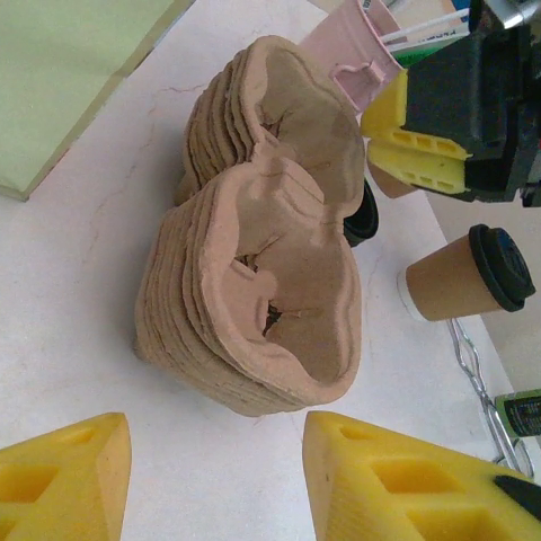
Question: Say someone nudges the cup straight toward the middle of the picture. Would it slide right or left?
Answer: Left

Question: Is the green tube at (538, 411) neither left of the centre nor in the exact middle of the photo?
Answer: Yes

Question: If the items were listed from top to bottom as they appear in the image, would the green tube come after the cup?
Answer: Yes

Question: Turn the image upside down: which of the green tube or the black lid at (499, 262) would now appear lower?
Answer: The black lid

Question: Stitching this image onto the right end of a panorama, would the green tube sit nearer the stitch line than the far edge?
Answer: No

